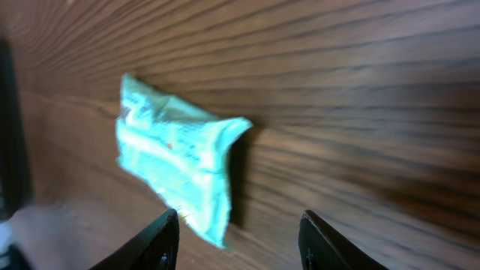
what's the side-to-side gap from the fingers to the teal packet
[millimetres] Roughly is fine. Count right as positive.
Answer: -38
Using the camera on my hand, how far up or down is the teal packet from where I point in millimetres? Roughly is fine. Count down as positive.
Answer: -7
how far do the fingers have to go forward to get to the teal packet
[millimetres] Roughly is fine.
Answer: 61
